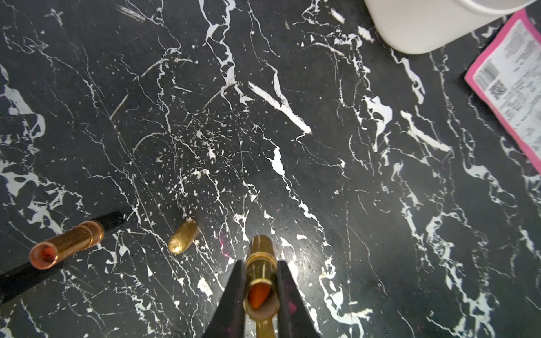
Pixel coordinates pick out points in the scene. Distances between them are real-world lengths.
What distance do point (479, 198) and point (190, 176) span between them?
331 mm

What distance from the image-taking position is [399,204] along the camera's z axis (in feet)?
0.699

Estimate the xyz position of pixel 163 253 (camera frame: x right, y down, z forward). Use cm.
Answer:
(-10.2, 8.3, 19.0)

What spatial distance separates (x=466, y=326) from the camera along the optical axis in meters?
0.226

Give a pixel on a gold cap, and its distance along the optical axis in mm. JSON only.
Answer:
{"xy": [184, 241], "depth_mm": 160}

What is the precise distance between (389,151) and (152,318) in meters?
0.299

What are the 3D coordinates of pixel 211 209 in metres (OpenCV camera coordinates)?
(-0.054, 0.043, 0.194)

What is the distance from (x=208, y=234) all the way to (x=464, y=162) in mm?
300

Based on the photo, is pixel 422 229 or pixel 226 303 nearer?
pixel 226 303

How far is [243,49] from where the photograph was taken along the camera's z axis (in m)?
0.191

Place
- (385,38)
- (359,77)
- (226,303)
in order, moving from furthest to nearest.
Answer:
(359,77)
(385,38)
(226,303)

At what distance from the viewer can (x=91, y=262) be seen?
0.604 feet

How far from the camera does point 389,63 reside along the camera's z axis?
0.207m

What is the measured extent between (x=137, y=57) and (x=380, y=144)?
10.38 inches

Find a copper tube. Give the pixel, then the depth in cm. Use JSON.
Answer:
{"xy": [66, 242], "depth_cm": 13.1}

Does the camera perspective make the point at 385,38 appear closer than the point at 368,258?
Yes

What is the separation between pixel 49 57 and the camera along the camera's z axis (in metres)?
0.174

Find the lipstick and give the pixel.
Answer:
(260, 249)

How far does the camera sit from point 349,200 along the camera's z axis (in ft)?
0.680

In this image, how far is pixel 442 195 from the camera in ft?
0.715
